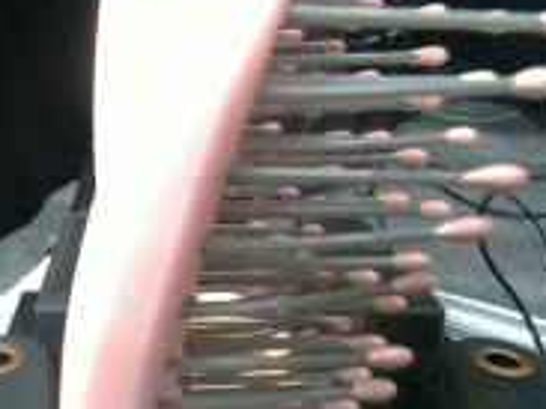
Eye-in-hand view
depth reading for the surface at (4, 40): 1.3 meters.
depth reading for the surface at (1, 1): 1.2 meters.
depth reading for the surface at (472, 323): 1.2 meters.
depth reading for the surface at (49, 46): 1.4 meters.
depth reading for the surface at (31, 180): 1.4 meters.
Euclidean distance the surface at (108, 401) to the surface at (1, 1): 1.4 meters.
